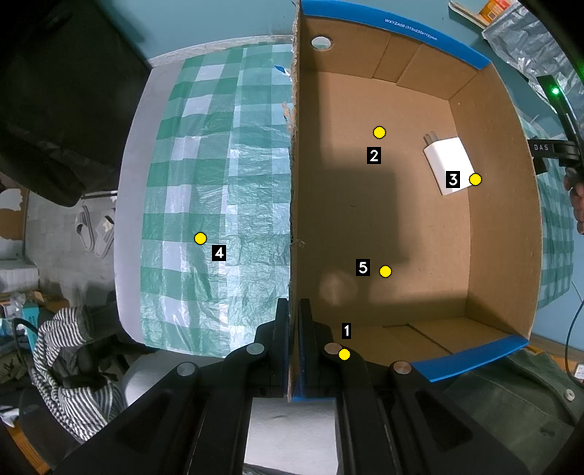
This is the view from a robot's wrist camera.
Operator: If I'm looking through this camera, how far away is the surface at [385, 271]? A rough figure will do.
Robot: 0.21 m
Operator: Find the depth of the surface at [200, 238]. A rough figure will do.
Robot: 0.21 m
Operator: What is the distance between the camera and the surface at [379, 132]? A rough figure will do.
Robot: 0.21 m
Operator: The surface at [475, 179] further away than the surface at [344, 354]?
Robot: yes
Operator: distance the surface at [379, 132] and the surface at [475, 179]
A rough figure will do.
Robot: 0.13 m
